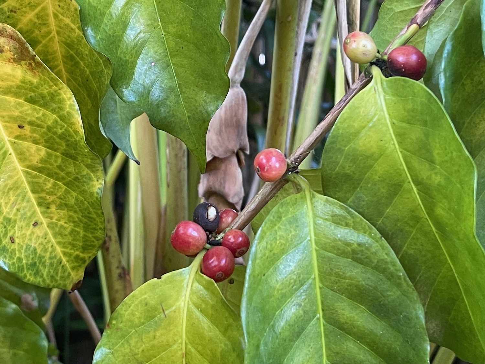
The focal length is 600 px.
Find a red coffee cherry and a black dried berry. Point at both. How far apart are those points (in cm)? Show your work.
Red coffee cherry: pixel (407, 62), depth ≈ 21.3 cm
Black dried berry: pixel (206, 216), depth ≈ 23.4 cm
Difference across the image ≈ 9.2 cm
Depth difference = 23.4 - 21.3 = 2.1 cm
Distance = √(difference across the image² + depth difference²) = √(9.2² + 2.1²) = 9.4 cm
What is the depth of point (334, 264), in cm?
20.9
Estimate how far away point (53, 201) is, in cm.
20.7
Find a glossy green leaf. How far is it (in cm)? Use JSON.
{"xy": [118, 121], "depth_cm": 25.3}
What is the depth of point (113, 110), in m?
0.254
